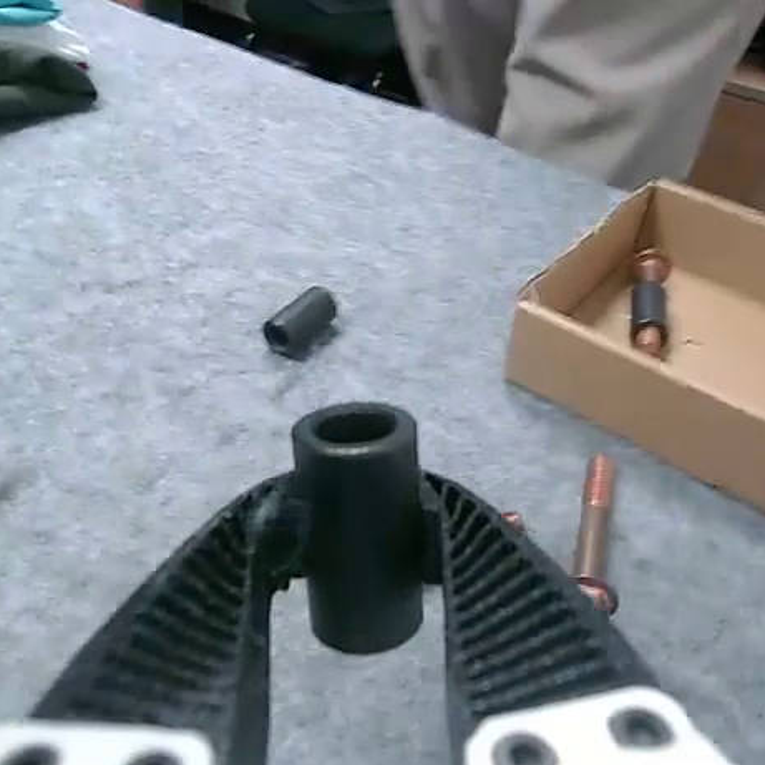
If you measured from the camera, would the box or the black sleeve at pixel (357, 521) be closer? Answer in JSON. Answer: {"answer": "black sleeve"}
Can the hand, opened 0.04 m, get around the loose sleeve at pixel (299, 321)? Answer in JSON. Answer: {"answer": true}
Grasp planning: width of the black sleeve at pixel (357, 521), in m? Answer in JSON. Answer: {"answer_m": 0.019}
What's the span of the black sleeve at pixel (357, 521) along its longest direction, in m? Answer in JSON. Answer: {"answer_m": 0.043}
The loose sleeve at pixel (299, 321) — how long is it, in m? Answer in JSON. Answer: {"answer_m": 0.037}
